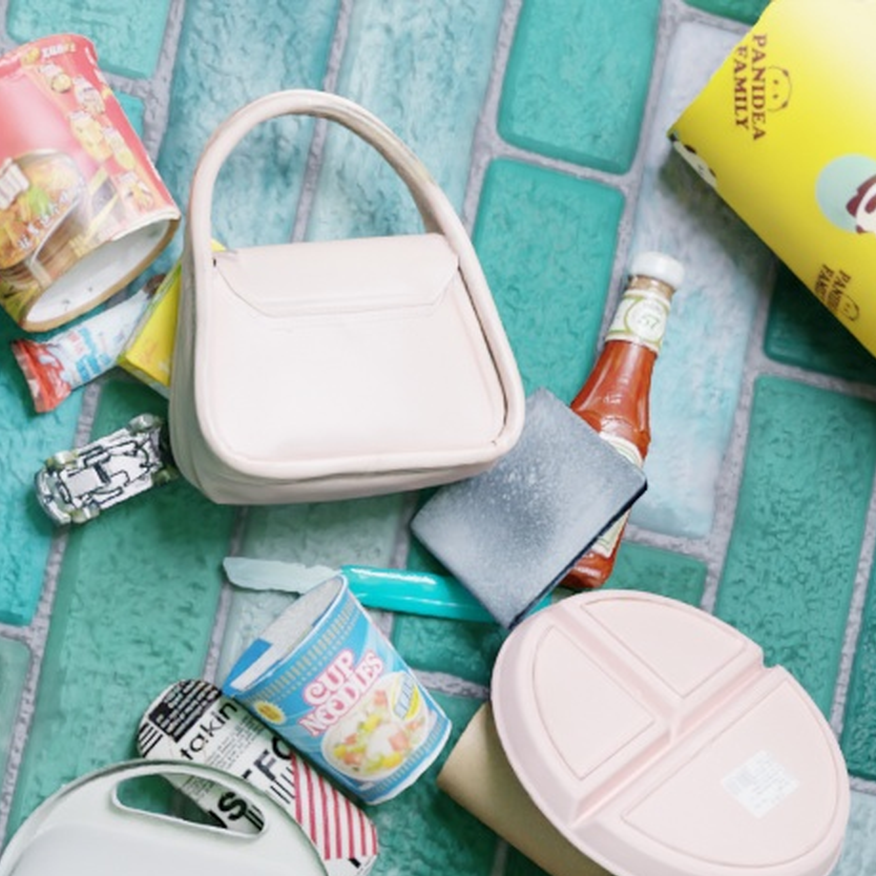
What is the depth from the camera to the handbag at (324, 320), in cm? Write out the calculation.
Opposite edges: (313, 89), (313, 503)
Real span across the view ~ 23.4 cm
Apparent span = 503 - 89 = 414 px
Focal length ~ 1750 px
Distance = focal length * real span / apparent span = 1750 * 23.4 / 414 = 98.9 cm
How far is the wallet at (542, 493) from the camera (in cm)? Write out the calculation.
Opposite edges: (598, 433), (456, 578)
Real span across the view ~ 12.1 cm
Apparent span = sqrt((598 - 456)**2 + (578 - 433)**2) = 203 px
Distance = focal length * real span / apparent span = 1750 * 12.1 / 203 = 104.3 cm
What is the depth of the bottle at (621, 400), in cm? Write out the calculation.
Opposite edges: (644, 251), (578, 591)
Real span across the view ~ 21.1 cm
Apparent span = sqrt((644 - 578)**2 + (591 - 251)**2) = 346 px
Distance = focal length * real span / apparent span = 1750 * 21.1 / 346 = 106.7 cm
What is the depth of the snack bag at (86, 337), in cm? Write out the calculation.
Opposite edges: (12, 350), (180, 271)
Real span across the view ~ 10.9 cm
Apparent span = sqrt((180 - 12)**2 + (350 - 271)**2) = 186 px
Distance = focal length * real span / apparent span = 1750 * 10.9 / 186 = 102.6 cm
